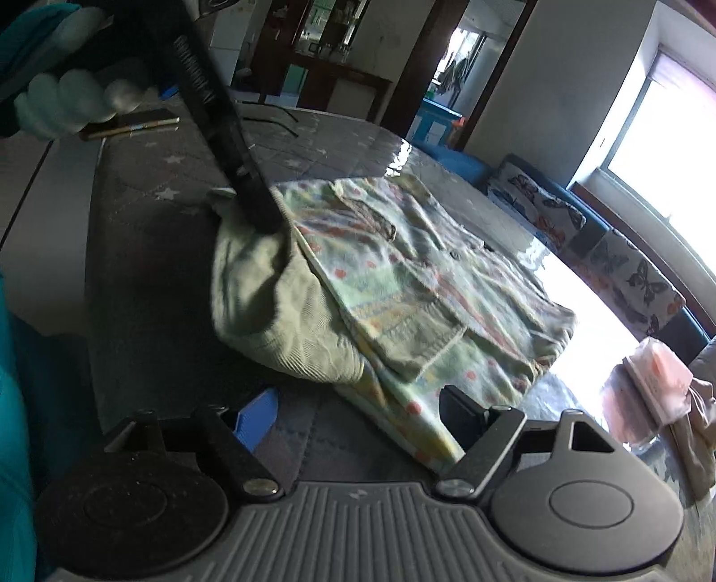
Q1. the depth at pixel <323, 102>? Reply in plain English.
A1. Around 3021 millimeters.

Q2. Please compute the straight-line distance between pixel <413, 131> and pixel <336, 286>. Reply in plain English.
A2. Around 3545 millimeters, point to point.

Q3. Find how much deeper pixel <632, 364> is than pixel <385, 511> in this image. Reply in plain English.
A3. Around 290 millimeters, I think.

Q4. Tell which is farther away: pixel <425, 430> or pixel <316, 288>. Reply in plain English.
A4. It would be pixel <316, 288>.

